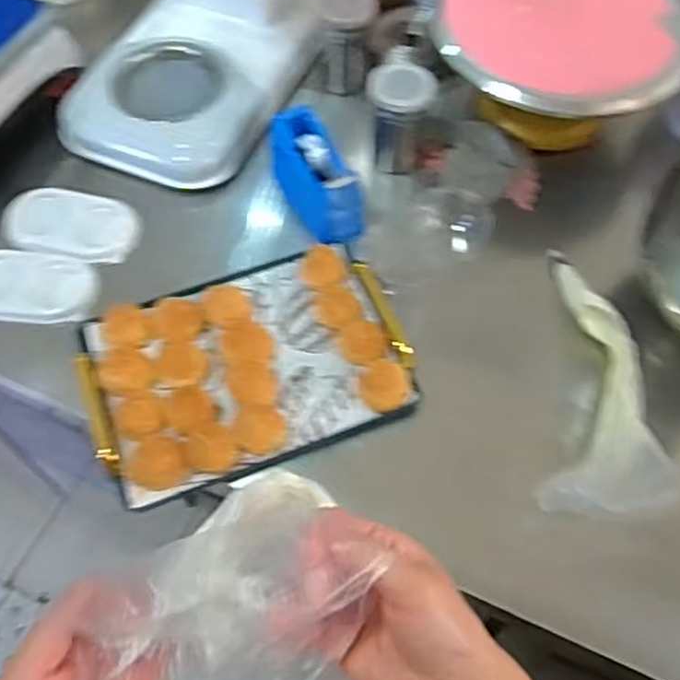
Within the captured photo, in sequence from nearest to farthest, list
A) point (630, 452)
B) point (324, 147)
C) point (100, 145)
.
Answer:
point (630, 452) < point (324, 147) < point (100, 145)

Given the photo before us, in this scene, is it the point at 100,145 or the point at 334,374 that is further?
the point at 100,145

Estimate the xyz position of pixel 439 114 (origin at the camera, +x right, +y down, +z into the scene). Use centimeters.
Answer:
(12.7, -28.1, 91.0)

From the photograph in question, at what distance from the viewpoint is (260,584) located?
1.058 feet

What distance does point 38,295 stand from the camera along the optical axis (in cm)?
76.9

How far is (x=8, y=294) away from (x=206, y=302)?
209 mm

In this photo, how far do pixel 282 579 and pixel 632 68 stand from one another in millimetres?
847

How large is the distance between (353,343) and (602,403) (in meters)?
0.247

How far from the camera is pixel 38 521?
1.370 meters

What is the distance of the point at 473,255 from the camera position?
815mm

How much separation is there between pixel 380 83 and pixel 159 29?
303mm

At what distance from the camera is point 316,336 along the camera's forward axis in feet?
2.437

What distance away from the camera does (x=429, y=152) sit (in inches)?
34.60

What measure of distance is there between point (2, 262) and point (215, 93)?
0.313 meters

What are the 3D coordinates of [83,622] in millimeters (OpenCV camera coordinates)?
(-129, 143, 363)

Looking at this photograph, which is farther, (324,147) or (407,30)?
(407,30)

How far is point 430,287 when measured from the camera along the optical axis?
83.1 cm

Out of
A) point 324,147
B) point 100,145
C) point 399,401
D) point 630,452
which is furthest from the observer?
point 100,145

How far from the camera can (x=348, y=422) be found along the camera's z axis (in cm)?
69.7

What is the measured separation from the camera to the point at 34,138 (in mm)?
878

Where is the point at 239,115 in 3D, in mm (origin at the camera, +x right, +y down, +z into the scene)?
(-117, -263, 864)

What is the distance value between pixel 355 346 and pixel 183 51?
1.420 ft
